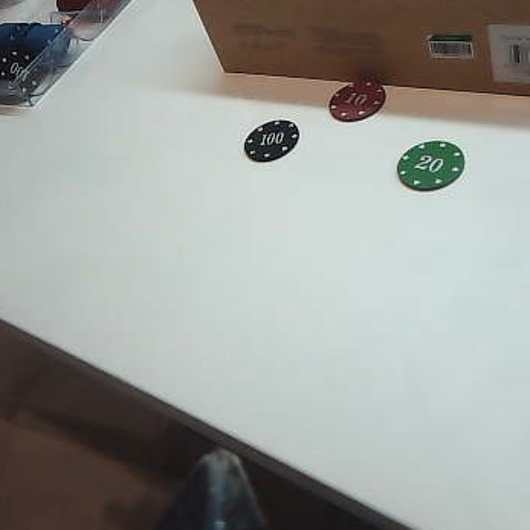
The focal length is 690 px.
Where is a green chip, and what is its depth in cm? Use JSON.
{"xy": [429, 165], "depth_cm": 40.0}
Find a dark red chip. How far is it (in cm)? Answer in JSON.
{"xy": [361, 98], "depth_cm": 46.3}
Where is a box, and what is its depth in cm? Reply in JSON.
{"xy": [513, 14], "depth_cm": 38.1}
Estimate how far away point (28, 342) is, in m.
0.415
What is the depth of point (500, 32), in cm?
39.4
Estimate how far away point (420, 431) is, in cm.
29.5
